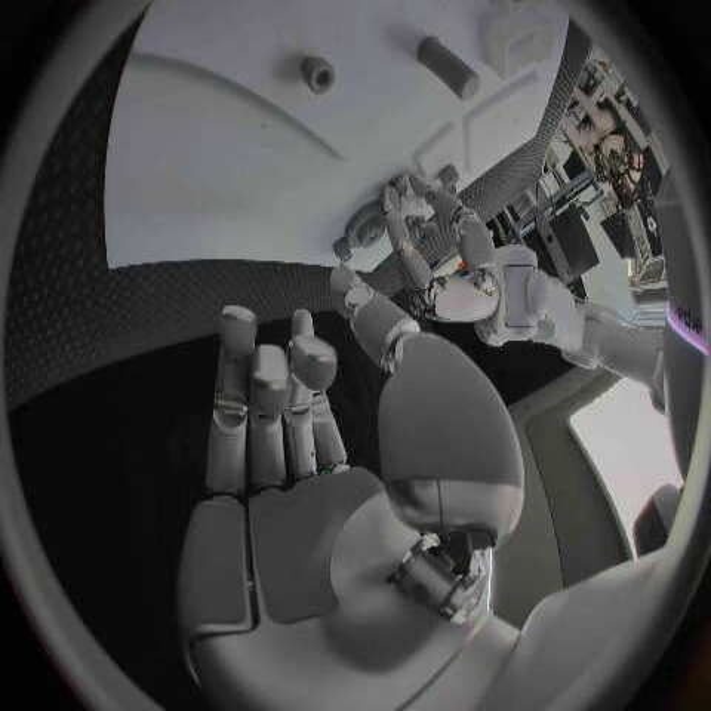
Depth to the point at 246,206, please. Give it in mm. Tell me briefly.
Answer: Looks like 119 mm.
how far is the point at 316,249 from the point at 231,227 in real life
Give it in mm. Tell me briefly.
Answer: Estimated: 107 mm.
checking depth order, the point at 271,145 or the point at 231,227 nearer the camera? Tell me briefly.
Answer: The point at 271,145, it seems.
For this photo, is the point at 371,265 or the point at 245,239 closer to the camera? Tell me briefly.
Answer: The point at 245,239, I think.
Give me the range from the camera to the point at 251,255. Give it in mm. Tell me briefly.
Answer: The camera is 165 mm from the point at 251,255.
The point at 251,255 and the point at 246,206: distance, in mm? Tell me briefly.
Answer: approx 50 mm
